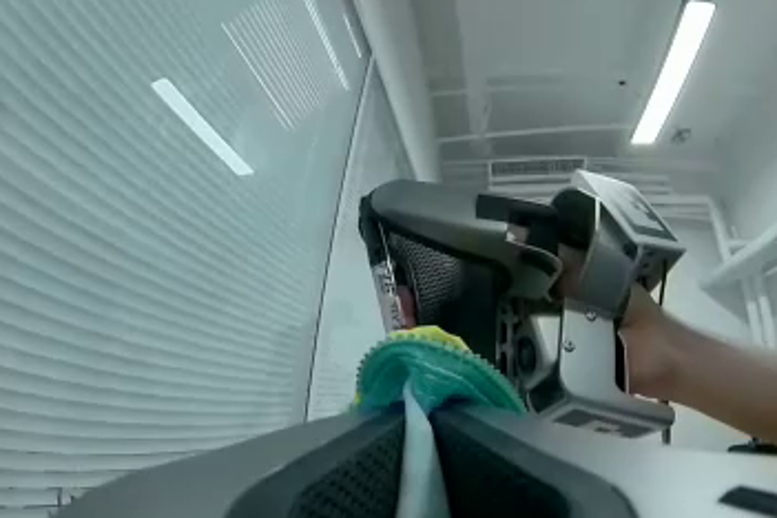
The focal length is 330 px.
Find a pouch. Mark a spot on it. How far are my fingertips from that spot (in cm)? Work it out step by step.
Where the fingertips would meet: at (433, 383), depth: about 11.0 cm
Pouch: at (432, 375), depth: about 10.0 cm
Forward = object depth - fingertip depth = 10.0 - 11.0 = -1.0 cm
Right of the fingertips: about -0.1 cm
Down from the fingertips: about -0.8 cm
Distance = sqrt(forward^2 + right^2 + down^2) = sqrt((-1.0)^2 + (-0.1)^2 + (-0.8)^2) = 1.3 cm
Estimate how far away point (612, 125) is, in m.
2.627
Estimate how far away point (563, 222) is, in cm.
17.8
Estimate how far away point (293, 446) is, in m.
0.071
